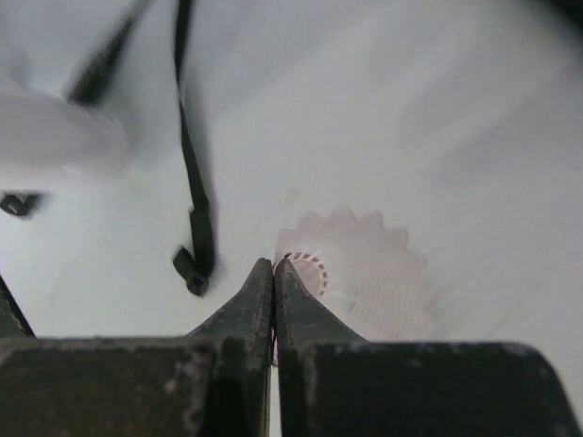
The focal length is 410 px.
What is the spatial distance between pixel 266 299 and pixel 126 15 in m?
0.350

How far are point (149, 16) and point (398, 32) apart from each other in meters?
0.211

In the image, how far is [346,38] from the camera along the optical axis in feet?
1.004

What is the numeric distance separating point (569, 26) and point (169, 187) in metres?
0.306

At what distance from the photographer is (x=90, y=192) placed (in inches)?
13.94

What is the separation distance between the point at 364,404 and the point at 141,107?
1.180ft

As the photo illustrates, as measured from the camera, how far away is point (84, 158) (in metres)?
0.270

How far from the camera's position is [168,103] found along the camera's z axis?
0.339m

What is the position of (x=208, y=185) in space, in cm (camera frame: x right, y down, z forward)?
(-6.8, -2.7, 32.7)

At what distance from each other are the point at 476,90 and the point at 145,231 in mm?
276

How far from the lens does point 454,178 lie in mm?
284

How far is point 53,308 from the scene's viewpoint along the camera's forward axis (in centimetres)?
35.8

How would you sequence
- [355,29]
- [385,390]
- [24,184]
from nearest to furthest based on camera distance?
[385,390] < [24,184] < [355,29]

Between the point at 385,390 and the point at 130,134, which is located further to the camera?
the point at 130,134

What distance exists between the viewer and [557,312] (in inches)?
10.48

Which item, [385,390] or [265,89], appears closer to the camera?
[385,390]

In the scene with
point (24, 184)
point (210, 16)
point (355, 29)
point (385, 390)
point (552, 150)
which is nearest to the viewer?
point (385, 390)

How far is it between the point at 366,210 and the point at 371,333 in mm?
87

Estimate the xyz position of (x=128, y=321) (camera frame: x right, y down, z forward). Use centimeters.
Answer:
(-13.8, 8.7, 33.9)

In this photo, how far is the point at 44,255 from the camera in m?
0.362

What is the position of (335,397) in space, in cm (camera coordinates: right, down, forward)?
(0.3, 1.4, 3.1)

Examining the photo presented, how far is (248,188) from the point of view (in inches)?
12.57
